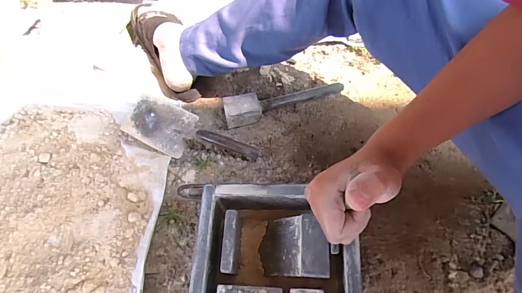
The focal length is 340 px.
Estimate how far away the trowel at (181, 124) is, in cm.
70.1
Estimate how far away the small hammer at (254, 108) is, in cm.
73.2
